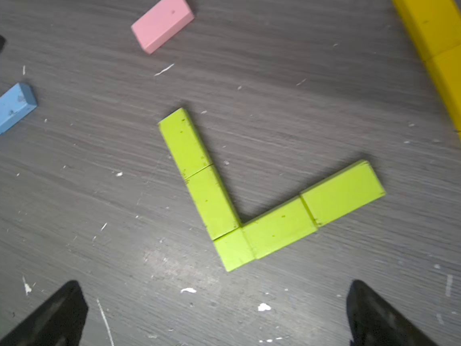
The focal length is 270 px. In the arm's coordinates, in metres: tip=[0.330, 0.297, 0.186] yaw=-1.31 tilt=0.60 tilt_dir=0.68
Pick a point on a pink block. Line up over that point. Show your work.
Pink block: at (170, 15)
Going straight down, the gripper lands at: (268, 213)
Gap right in the picture ≈ -0.095 m
Gap up in the picture ≈ 0.179 m
Picture right, in the arm's axes = (cos(yaw), sin(yaw)) = (cos(-1.31), sin(-1.31)) = (0.258, -0.966)
Picture up, in the arm's axes = (-sin(yaw), cos(yaw)) = (0.966, 0.258)
Move = gap right × picture right + gap up × picture up = -0.095 × (0.258, -0.966) + 0.179 × (0.966, 0.258) = (0.148, 0.138) m
Target = tip + move = (0.330, 0.297) + (0.148, 0.138) = (0.478, 0.435) m
Distance to move = √(0.148² + 0.138²) = 0.202 m
Already lined up (within 0.02 m)? 0.202 ≥ 0.02, so no
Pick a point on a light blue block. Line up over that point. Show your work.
Light blue block: at (15, 104)
Going straight down, the gripper lands at: (268, 213)
Gap right in the picture ≈ -0.296 m
Gap up in the picture ≈ 0.104 m
Picture right, in the arm's axes = (cos(yaw), sin(yaw)) = (cos(-1.31), sin(-1.31)) = (0.258, -0.966)
Picture up, in the arm's axes = (-sin(yaw), cos(yaw)) = (0.966, 0.258)
Move = gap right × picture right + gap up × picture up = -0.296 × (0.258, -0.966) + 0.104 × (0.966, 0.258) = (0.024, 0.313) m
Target = tip + move = (0.330, 0.297) + (0.024, 0.313) = (0.354, 0.610) m
Distance to move = √(0.024² + 0.313²) = 0.314 m
Already lined up (within 0.02 m)? 0.314 ≥ 0.02, so no
